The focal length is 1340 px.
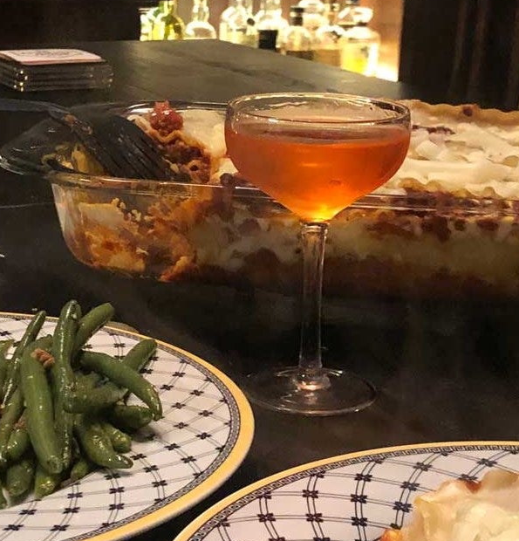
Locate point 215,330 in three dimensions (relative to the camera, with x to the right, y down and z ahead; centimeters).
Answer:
(-4, 5, 114)

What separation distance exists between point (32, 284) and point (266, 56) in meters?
1.71

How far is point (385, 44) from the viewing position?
5.15 m

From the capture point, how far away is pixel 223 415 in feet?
2.77

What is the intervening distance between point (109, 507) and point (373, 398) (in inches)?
12.5

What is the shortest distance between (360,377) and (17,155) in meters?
0.40

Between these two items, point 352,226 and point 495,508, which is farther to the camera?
point 352,226

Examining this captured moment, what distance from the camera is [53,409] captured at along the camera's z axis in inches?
32.3

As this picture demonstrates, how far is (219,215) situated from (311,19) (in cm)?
392

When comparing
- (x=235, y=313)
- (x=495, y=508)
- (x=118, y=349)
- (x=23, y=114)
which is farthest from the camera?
(x=23, y=114)

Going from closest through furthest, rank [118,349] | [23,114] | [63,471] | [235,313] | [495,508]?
[495,508] < [63,471] < [118,349] < [235,313] < [23,114]

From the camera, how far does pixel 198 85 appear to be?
7.63 feet

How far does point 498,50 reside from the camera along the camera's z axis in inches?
197

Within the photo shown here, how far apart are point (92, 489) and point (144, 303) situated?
45cm

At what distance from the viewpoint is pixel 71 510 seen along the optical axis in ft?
2.35

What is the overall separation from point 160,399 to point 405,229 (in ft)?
0.94

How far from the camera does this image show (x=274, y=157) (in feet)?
3.13

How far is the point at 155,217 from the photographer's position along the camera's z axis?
3.59ft

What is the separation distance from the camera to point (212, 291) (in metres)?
1.23

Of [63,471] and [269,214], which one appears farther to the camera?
[269,214]

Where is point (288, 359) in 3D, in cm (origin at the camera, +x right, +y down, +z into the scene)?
(2, 7, 108)

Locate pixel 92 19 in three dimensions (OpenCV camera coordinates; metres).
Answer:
(-0.52, -0.78, 4.21)

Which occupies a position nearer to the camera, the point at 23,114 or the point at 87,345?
the point at 87,345
